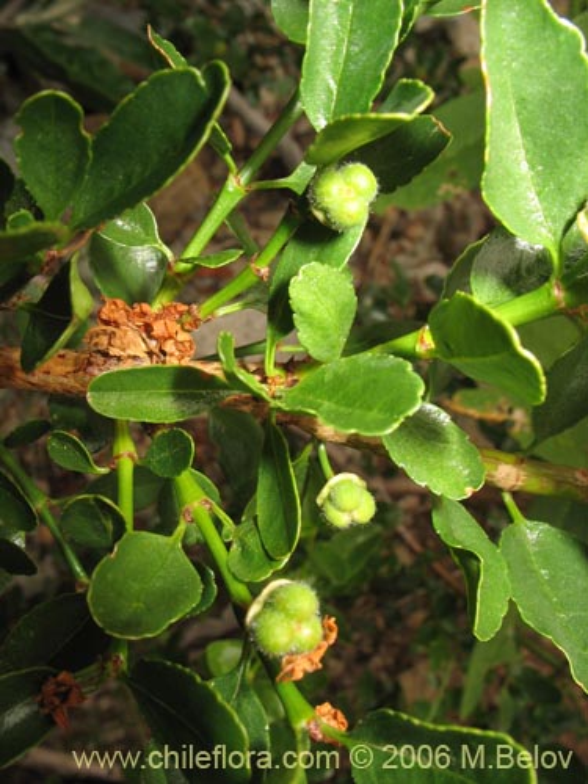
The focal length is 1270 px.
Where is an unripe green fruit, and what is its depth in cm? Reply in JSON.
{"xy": [344, 195], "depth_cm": 13.1}
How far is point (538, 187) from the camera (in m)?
0.13
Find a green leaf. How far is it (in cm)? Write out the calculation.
Position in the image: (149, 140)
Edges: (72, 225), (220, 63)
Apparent span = √((220 - 72)² + (225 - 63)²) = 219 px
Actual span ≈ 2.0 cm
Depth = focal length × actual span / apparent span = 1270 × 2.0 / 219 = 11.6 cm
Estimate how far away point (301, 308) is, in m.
0.13
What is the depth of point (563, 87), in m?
0.12
